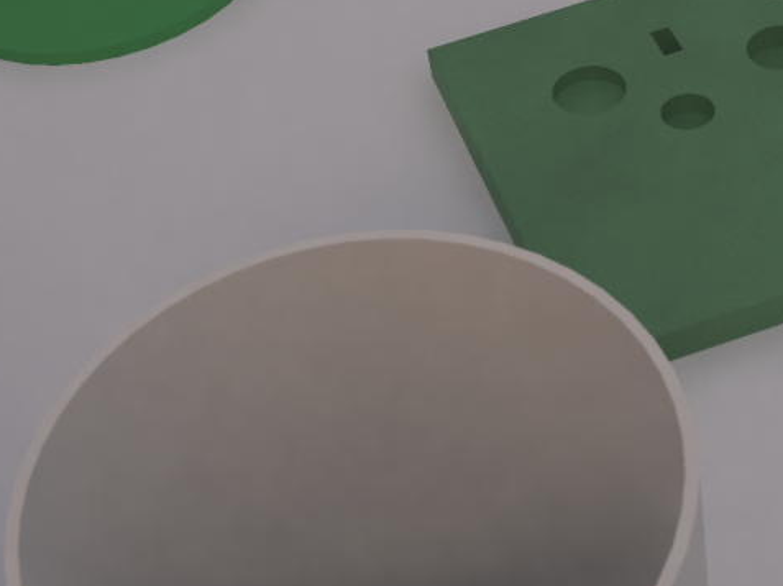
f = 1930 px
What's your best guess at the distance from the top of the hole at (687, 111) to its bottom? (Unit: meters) 0.006
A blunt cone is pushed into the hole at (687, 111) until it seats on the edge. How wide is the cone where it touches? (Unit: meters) 0.012
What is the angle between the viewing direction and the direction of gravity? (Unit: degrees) 44
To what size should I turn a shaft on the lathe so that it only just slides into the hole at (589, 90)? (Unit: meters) 0.017
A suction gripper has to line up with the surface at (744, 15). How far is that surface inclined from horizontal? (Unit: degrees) 0
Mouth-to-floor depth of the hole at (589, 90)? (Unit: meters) 0.004
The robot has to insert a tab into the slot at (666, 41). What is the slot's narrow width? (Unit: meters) 0.005
